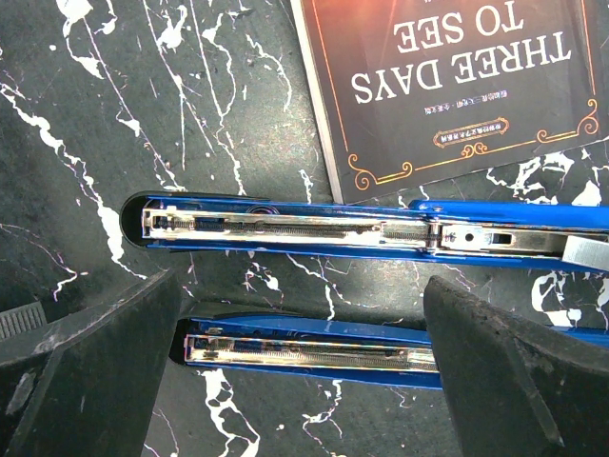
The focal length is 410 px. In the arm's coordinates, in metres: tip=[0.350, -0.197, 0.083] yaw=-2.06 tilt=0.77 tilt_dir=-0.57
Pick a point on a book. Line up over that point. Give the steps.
Book: at (454, 83)
Going straight down, the gripper lands at: (291, 253)
Error right in the image ≈ 0.078 m
Error up in the image ≈ 0.083 m
Image right, in the arm's axes = (cos(yaw), sin(yaw)) = (cos(-2.06), sin(-2.06)) = (-0.470, -0.883)
Image up, in the arm's axes = (-sin(yaw), cos(yaw)) = (0.883, -0.470)
Move = error right × image right + error up × image up = 0.078 × (-0.470, -0.883) + 0.083 × (0.883, -0.470) = (0.037, -0.108) m
Goal = tip + move = (0.350, -0.197) + (0.037, -0.108) = (0.387, -0.305) m
Length of the move = √(0.037² + (-0.108)²) = 0.114 m
Lined up before moving (within 0.02 m)? 0.114 ≥ 0.02, so no
